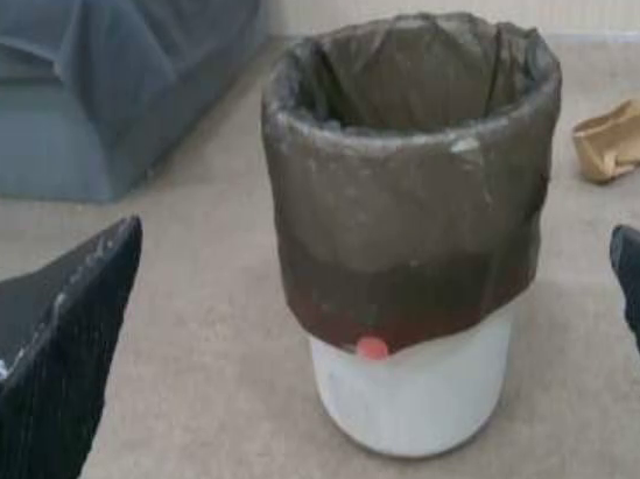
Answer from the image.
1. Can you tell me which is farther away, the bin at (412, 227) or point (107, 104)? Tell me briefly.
Probably point (107, 104).
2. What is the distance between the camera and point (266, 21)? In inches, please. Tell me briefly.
Depth: 62.4 inches.
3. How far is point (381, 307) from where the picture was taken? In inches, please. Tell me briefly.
I'd say 17.0 inches.
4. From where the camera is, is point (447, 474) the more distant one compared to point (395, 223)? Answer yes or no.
yes
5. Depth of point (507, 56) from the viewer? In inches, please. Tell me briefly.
Approximately 21.5 inches.
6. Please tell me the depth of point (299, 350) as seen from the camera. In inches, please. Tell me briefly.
26.2 inches.
